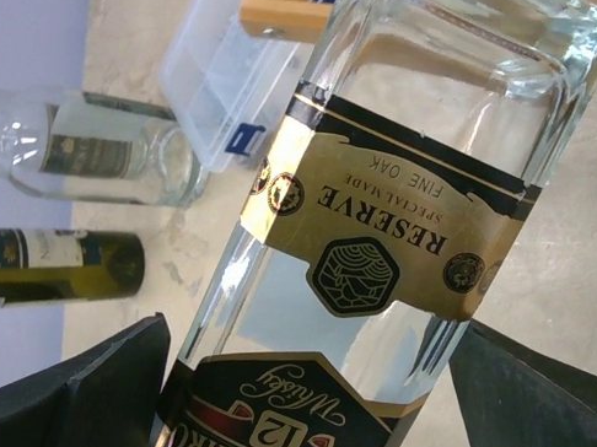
Q1. In a coordinate system for this image where y increases upward, would the brown label at (372, 203) get a lower y value than the black-and-gold label at (272, 423)?
A1. no

Q2. If the wrist rolled 180 degrees so the camera is upside down, would the black-and-gold label at (272, 423) show up to the left or right of the brown label at (372, 203)?
A2. right

Q3. If the photo is trimmed a little at a time from the top, which of the black-and-gold label at (272, 423) or the brown label at (372, 203) gets cut off first?
A3. the brown label

Q4. Trimming the picture from its left side, which would disappear sooner: the brown label at (372, 203) or the black-and-gold label at (272, 423)?
A4. the black-and-gold label

